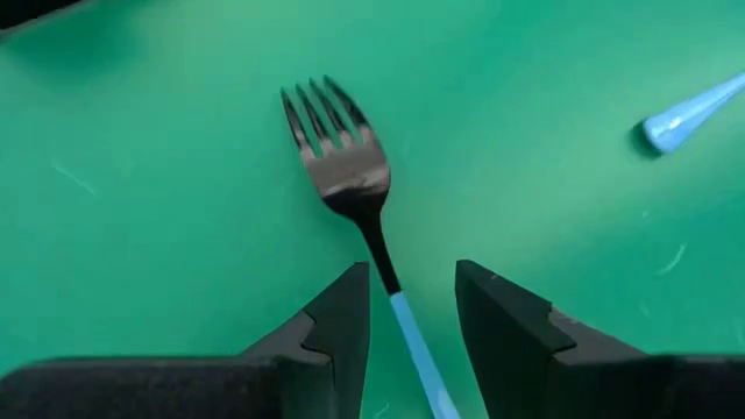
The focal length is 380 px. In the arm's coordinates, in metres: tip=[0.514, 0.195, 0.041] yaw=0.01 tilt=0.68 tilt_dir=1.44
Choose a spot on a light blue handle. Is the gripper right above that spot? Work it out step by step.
Light blue handle: pixel (416, 345)
Where the gripper would land: (396, 284)
Offset right in the picture ≈ 0.008 m
Offset up in the picture ≈ -0.020 m
Picture right, in the arm's axes = (cos(yaw), sin(yaw)) = (cos(0.01), sin(0.01)) = (1.000, 0.010)
Picture up, in the arm's axes = (-sin(yaw), cos(yaw)) = (-0.010, 1.000)
Move = offset right * picture right + offset up * picture up = 0.008 * (1.000, 0.010) + (-0.020) * (-0.010, 1.000) = (0.008, -0.020) m
New position = tip + move = (0.514, 0.195) + (0.008, -0.020) = (0.522, 0.175) m
Length of the move = sqrt(0.008^2 + (-0.020)^2) = 0.022 m
Lined up (within 0.02 m)? 0.022 >= 0.02, so no
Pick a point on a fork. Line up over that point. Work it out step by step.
Fork: pixel (345, 163)
Where the gripper would land: (396, 284)
Offset right in the picture ≈ -0.020 m
Offset up in the picture ≈ 0.040 m
Picture right, in the arm's axes = (cos(yaw), sin(yaw)) = (cos(0.01), sin(0.01)) = (1.000, 0.010)
Picture up, in the arm's axes = (-sin(yaw), cos(yaw)) = (-0.010, 1.000)
Move = offset right * picture right + offset up * picture up = -0.020 * (1.000, 0.010) + 0.040 * (-0.010, 1.000) = (-0.020, 0.040) m
New position = tip + move = (0.514, 0.195) + (-0.020, 0.040) = (0.494, 0.235) m
Length of the move = sqrt((-0.020)^2 + 0.040^2) = 0.045 m
Lined up to begin with (within 0.02 m)? 0.045 >= 0.02, so no
